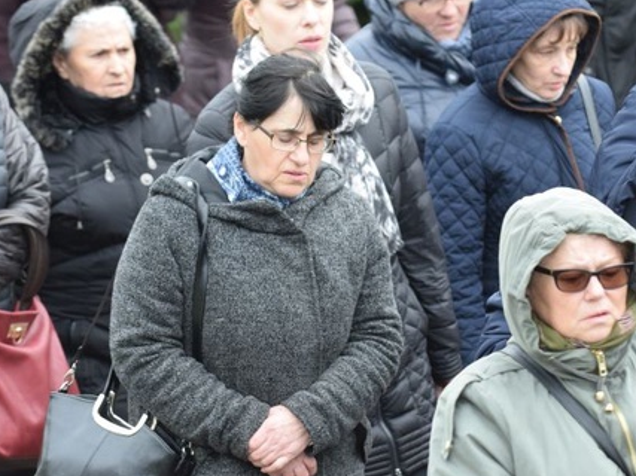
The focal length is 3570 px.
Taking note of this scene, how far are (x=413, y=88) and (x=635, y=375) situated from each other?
4745 mm

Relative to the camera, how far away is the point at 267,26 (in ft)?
34.8

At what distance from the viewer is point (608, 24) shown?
546 inches

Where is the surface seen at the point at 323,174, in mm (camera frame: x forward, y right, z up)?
(9228, 15, 164)

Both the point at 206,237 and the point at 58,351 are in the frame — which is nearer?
the point at 206,237

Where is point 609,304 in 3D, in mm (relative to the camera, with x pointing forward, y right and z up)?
(7547, 618, -140)

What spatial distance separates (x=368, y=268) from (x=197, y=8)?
20.0 feet

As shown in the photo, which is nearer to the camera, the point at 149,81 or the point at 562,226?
the point at 562,226

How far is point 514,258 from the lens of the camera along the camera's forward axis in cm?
760

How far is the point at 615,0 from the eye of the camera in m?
13.8

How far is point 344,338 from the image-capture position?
9.00 m

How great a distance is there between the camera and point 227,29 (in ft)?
49.8

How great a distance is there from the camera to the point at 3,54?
13.8 m

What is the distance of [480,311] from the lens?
10.9 meters

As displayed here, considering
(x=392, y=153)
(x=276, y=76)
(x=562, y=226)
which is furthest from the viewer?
(x=392, y=153)

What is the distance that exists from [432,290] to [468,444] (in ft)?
11.0

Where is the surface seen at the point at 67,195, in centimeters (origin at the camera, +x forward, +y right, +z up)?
(1130, -79, 13)

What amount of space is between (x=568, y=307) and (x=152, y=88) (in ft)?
14.8

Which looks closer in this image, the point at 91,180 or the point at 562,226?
the point at 562,226

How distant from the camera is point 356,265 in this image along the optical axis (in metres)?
9.06

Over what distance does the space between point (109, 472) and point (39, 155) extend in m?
2.61

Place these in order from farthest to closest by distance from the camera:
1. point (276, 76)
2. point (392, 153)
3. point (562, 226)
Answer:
point (392, 153), point (276, 76), point (562, 226)

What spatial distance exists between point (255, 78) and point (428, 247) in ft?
5.99
